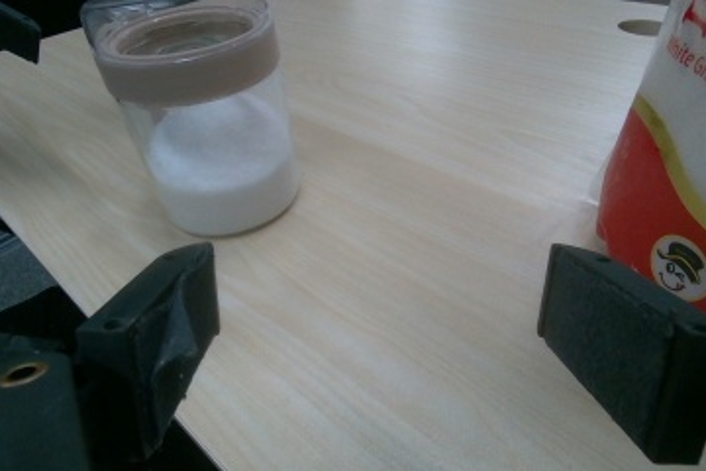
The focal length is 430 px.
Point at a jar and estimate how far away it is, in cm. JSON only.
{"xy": [208, 118], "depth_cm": 18.4}
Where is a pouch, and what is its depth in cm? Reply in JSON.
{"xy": [685, 156], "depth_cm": 13.4}
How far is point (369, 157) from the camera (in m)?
0.272
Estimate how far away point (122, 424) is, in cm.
6.5
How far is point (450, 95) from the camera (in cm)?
32.3
